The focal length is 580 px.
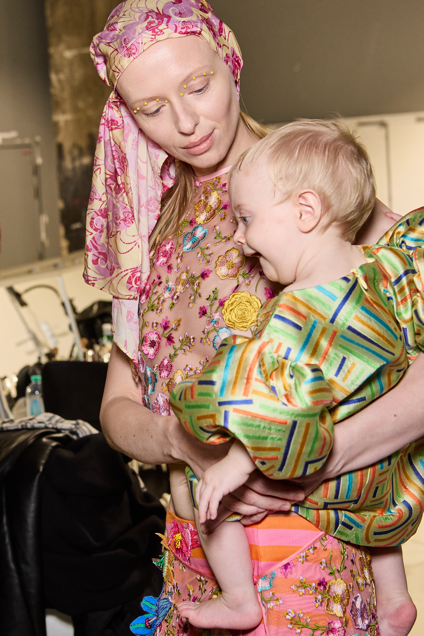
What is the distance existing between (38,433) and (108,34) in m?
1.55

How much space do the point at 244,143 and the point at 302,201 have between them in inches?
14.6

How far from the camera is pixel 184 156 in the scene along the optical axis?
1181 mm

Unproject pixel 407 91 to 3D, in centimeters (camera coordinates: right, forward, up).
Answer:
(155, 462, 180)

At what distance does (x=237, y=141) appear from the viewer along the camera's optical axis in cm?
124

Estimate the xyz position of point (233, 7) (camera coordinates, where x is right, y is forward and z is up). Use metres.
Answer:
(0.17, 4.68, 2.50)

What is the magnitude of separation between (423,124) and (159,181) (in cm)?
404

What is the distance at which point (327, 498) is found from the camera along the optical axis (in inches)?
36.2

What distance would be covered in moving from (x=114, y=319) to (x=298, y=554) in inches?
25.1

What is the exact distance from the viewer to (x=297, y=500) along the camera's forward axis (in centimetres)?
90

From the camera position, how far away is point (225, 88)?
1.13 metres

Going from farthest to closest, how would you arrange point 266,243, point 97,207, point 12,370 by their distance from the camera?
point 12,370
point 97,207
point 266,243

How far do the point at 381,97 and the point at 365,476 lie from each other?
4.42 meters

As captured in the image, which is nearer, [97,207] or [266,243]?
[266,243]

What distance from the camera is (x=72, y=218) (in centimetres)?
521

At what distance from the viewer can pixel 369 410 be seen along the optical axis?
90 centimetres

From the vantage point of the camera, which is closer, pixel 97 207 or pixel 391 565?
pixel 391 565

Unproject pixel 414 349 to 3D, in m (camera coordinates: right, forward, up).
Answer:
(0.34, 0.97, -0.05)

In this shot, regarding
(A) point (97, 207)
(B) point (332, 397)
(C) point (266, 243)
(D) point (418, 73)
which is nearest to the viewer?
(B) point (332, 397)

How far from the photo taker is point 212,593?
3.45 feet

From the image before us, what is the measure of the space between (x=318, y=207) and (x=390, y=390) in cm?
32

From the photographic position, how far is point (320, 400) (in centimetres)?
77

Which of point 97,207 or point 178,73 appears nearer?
point 178,73
